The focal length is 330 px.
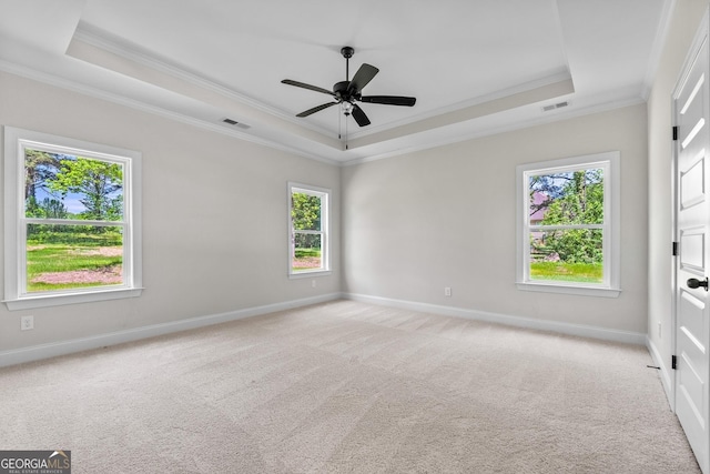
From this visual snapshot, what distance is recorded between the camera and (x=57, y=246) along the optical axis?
3.24m

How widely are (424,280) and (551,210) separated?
6.59 feet

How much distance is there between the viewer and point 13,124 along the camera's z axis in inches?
116

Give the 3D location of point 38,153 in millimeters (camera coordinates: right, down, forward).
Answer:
(-3042, -799, 3137)

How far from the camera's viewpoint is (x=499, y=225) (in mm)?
4430

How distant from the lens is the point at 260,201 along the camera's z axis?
4.96 metres

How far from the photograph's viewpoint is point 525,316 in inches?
166

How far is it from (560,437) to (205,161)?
178 inches

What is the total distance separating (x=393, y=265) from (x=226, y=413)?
378 cm

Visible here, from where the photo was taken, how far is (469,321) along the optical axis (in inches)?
178

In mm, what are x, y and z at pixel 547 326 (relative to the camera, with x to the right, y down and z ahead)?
(2385, 1114, 4047)

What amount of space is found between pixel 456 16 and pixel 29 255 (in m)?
4.34

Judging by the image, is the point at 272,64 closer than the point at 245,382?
No

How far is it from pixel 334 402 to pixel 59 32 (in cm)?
345

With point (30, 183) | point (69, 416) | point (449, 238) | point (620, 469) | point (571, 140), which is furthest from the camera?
point (449, 238)

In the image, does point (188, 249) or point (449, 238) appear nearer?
point (188, 249)

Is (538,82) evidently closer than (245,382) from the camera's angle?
No

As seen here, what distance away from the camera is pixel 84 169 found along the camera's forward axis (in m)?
3.41

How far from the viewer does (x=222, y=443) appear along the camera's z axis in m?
1.80

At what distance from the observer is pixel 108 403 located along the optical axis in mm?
2234

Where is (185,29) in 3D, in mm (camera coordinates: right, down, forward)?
(-1427, -1749, 2754)

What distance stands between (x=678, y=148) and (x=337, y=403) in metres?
2.83

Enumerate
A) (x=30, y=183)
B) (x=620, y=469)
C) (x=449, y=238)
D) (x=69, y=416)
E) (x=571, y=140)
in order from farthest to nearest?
1. (x=449, y=238)
2. (x=571, y=140)
3. (x=30, y=183)
4. (x=69, y=416)
5. (x=620, y=469)
